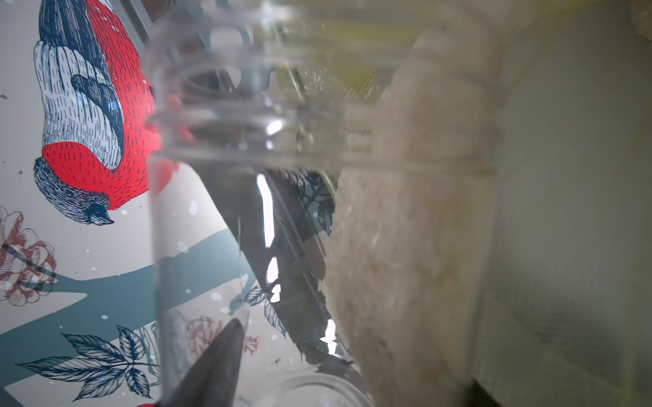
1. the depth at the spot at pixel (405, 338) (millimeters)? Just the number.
77
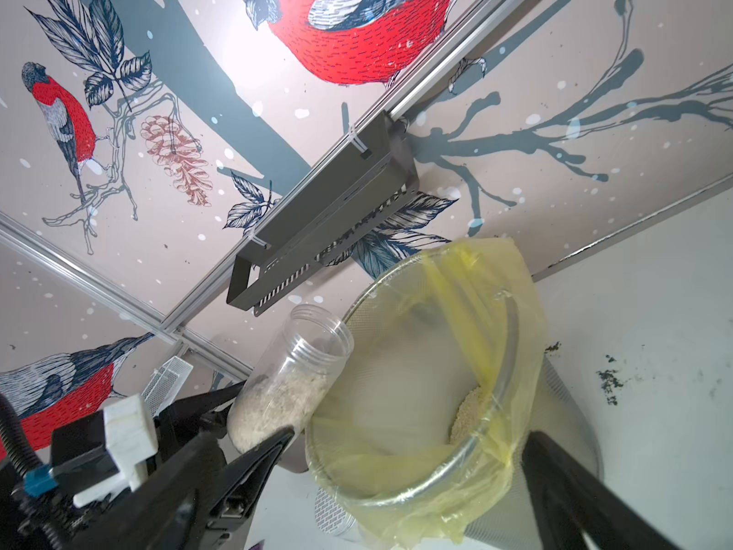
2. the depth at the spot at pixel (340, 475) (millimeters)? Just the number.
279
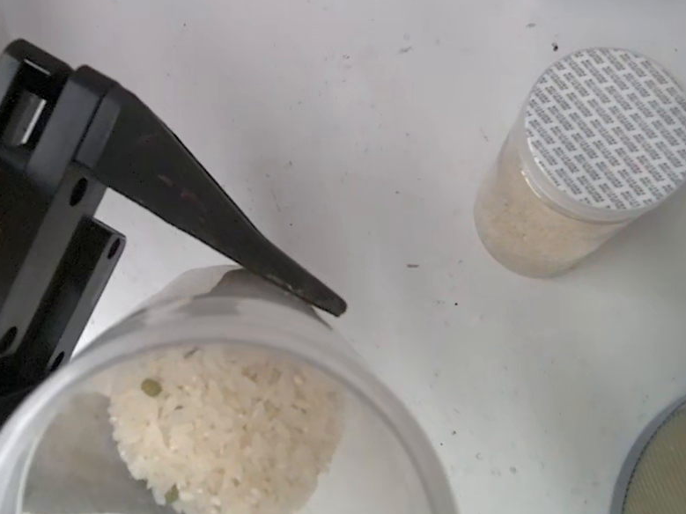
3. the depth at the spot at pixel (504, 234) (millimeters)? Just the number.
386
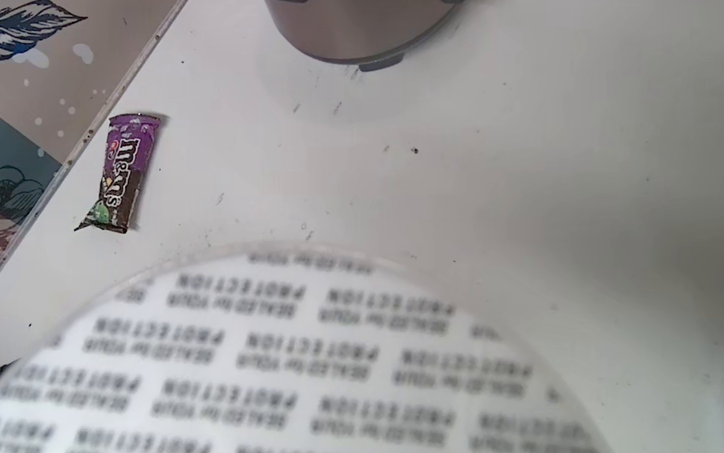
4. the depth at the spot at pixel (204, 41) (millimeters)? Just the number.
541
